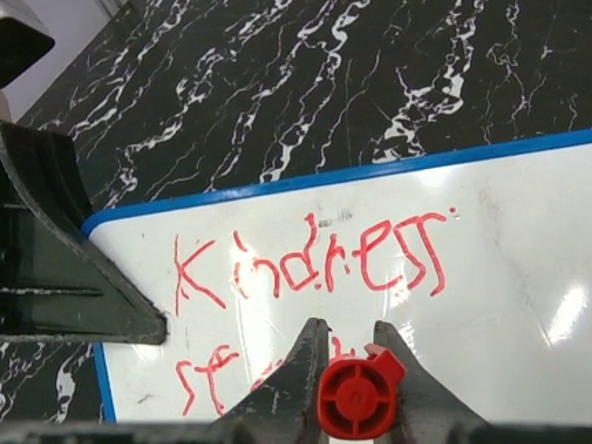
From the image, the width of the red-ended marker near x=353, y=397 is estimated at 1.3 centimeters.
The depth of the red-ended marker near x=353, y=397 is 9.2 centimeters.
